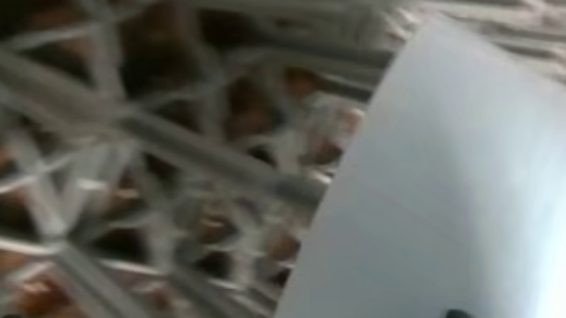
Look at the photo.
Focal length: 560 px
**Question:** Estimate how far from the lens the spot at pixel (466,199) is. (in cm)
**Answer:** 10.2cm

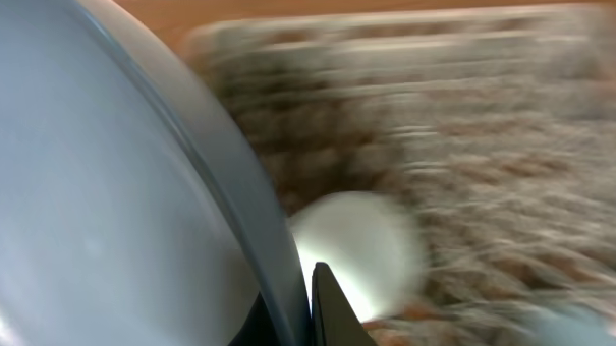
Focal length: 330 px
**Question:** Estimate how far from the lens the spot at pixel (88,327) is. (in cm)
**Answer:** 14.7cm

